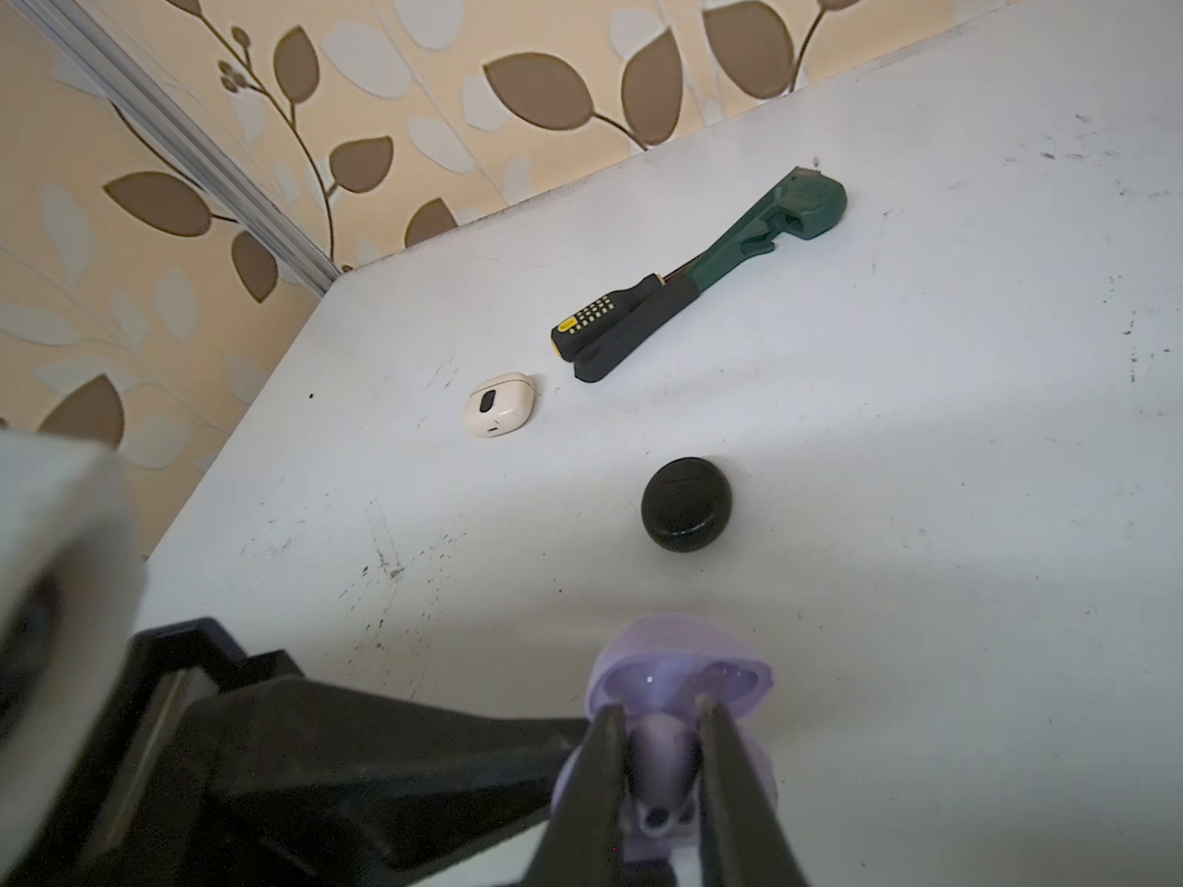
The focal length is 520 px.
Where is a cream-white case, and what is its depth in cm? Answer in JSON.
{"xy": [497, 405], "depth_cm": 37.3}
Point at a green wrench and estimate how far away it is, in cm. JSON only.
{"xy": [744, 250], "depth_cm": 38.3}
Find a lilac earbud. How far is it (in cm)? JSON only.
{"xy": [658, 781], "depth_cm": 8.7}
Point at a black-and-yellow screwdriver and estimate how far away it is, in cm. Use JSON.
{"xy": [605, 314], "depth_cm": 38.1}
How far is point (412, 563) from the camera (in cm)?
34.9
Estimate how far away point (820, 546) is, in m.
0.246
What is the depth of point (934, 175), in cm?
36.0
